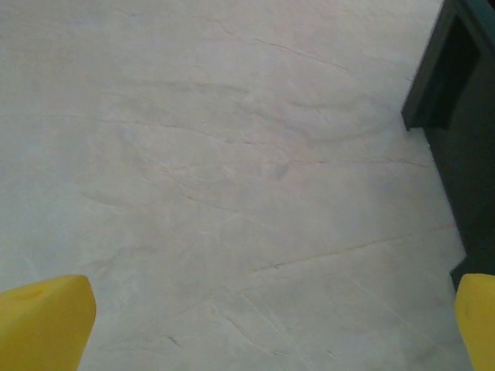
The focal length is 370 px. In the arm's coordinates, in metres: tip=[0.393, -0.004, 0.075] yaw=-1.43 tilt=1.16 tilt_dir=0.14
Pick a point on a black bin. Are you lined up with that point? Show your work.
Black bin: pixel (493, 172)
Spot straight below the gripper: (272, 350)
Gap right in the picture: about 0.081 m
Gap up in the picture: about 0.048 m
Picture right, in the arm's axes = (cos(yaw), sin(yaw)) = (cos(-1.43), sin(-1.43)) = (0.140, -0.990)
Picture up, in the arm's axes = (-sin(yaw), cos(yaw)) = (0.990, 0.140)
Move = gap right * picture right + gap up * picture up = 0.081 * (0.140, -0.990) + 0.048 * (0.990, 0.140) = (0.059, -0.073) m
Goal = tip + move = (0.393, -0.004) + (0.059, -0.073) = (0.452, -0.077) m
Length of the move = sqrt(0.059^2 + (-0.073)^2) = 0.094 m
Lined up (within 0.02 m)? 0.094 >= 0.02, so no
